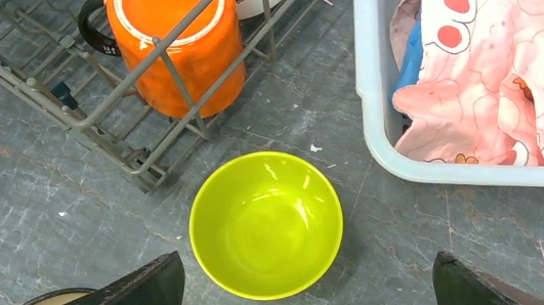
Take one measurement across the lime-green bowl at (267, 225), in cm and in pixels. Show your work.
Physical size ≈ 11.3 cm
Edges: (213, 279), (320, 172)
Size in pixels = √((320 − 213)² + (279 − 172)²) = 151 px
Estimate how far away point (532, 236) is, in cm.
37.8
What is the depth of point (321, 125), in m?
0.406
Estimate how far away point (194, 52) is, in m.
0.282
